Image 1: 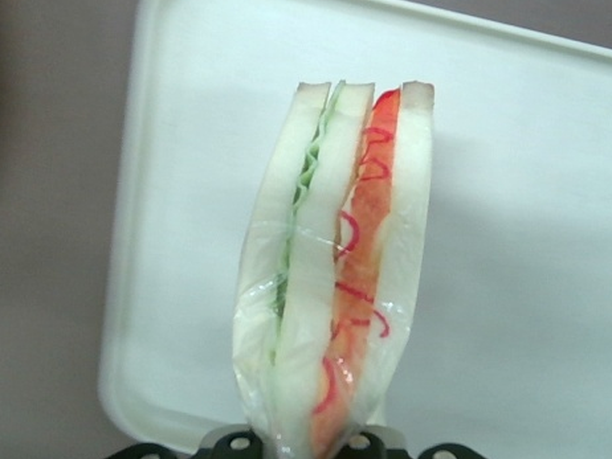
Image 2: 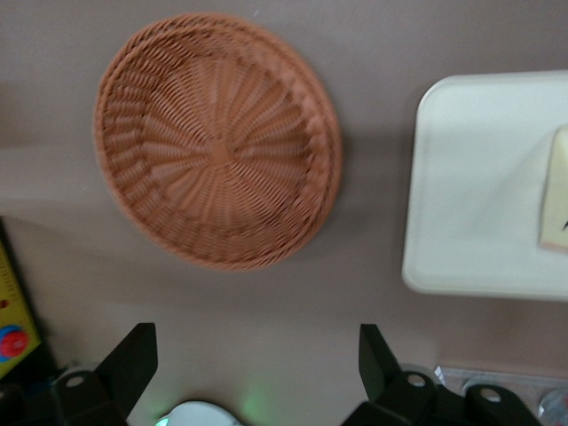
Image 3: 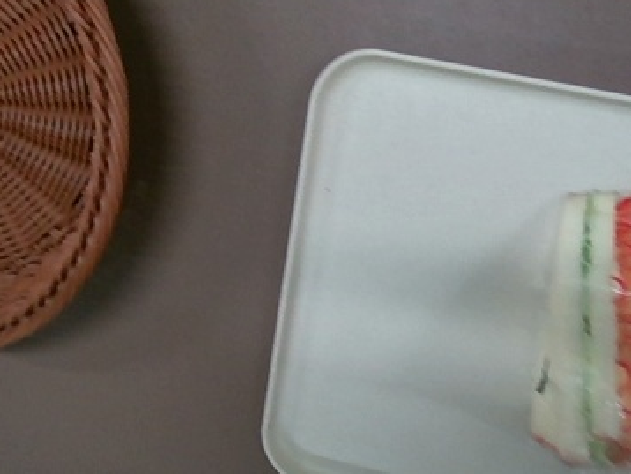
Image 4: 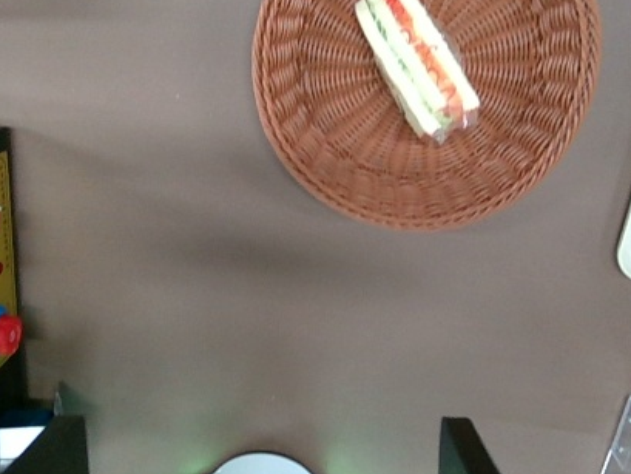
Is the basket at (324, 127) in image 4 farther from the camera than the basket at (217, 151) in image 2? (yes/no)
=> yes
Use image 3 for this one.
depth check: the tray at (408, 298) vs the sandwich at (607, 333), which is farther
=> the tray
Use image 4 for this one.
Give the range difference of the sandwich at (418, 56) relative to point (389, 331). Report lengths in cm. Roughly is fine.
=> approximately -19cm
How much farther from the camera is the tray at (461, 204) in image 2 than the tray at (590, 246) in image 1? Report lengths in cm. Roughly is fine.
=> 17cm
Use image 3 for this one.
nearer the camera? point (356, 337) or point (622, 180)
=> point (622, 180)
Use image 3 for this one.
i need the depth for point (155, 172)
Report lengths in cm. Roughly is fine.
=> approximately 43cm
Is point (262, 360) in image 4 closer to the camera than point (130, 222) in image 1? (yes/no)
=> no
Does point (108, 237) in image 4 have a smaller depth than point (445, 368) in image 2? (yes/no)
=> no
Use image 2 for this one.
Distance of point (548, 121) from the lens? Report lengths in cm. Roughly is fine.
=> approximately 36cm
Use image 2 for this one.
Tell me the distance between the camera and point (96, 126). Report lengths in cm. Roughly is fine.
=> approximately 40cm
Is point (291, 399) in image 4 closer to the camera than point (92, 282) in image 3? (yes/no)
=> no
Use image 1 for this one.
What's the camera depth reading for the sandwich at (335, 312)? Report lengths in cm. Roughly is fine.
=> approximately 12cm
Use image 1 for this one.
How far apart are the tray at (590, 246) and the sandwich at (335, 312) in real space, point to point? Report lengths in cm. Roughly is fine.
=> approximately 19cm
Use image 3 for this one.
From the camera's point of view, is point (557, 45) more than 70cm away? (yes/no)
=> no
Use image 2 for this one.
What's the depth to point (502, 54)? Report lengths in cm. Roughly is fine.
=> approximately 35cm
